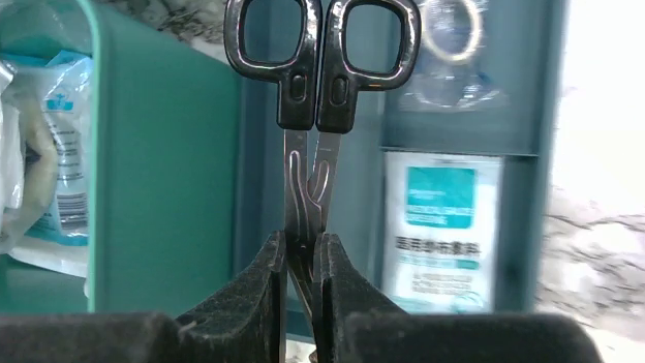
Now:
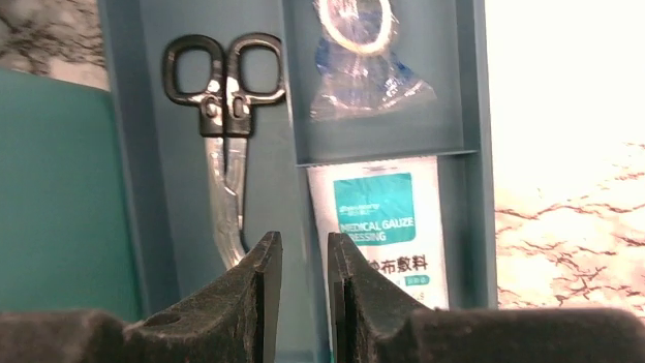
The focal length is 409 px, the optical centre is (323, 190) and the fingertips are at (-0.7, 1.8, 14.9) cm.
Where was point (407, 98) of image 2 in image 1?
[483, 102]
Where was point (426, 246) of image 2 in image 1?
[479, 236]
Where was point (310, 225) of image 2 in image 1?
[381, 201]
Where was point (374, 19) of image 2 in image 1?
[465, 33]
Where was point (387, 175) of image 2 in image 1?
[454, 168]
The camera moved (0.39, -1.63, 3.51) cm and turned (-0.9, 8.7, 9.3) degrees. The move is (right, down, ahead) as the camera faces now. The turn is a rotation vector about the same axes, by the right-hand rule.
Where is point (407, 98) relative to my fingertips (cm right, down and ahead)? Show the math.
Same point in image 1: (483, 102)
Lens distortion: small
Corrected for the turn = (483, 102) rotated by (0.9, -8.7, -9.3) degrees = (400, 80)
Disparity in y = 80 − 98 = -18 px
Pixels from centre = 80 − 190 = -110 px
Depth = (focal length × move down − pixels from centre × move ahead) / disparity = (409 × (-1.63) − (-110) × 3.51) / (-18) = (-666.67 − (-386.1)) / (-18) = -280.57 / (-18) = 15.6 cm
Right of the camera = (x − centre x) × depth / focal length = (407 − 323) × 15.6 / 409 = 3.2 cm
Down from the camera = (y − centre y) × depth / focal length = (98 − 190) × 15.6 / 409 = -3.5 cm
From the fingertips = (right, down, depth) − fingertips = (3.2, -3.5, 15.6) − (-0.7, 1.8, 14.9) = (3.9, -5.3, 0.7) cm
Would the fingertips close on that exact spot? no
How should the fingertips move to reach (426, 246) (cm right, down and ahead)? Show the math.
Same point in image 1: (479, 236)
Lens distortion: small
Corrected for the turn = (479, 236) rotated by (0.9, -8.7, -9.3) degrees = (416, 208)
Disparity in y = 208 − 246 = -38 px
Pixels from centre = 208 − 190 = 18 px
Depth = (focal length × move down − pixels from centre × move ahead) / disparity = (409 × (-1.63) − 18 × 3.51) / (-38) = (-666.67 − 63.18) / (-38) = -729.85 / (-38) = 19.2 cm
Right of the camera = (x − centre x) × depth / focal length = (426 − 323) × 19.2 / 409 = 4.8 cm
Down from the camera = (y − centre y) × depth / focal length = (246 − 190) × 19.2 / 409 = 2.6 cm
From the fingertips = (right, down, depth) − fingertips = (4.8, 2.6, 19.2) − (-0.7, 1.8, 14.9) = (5.5, 0.8, 4.3) cm
Would the fingertips close on that exact spot? no
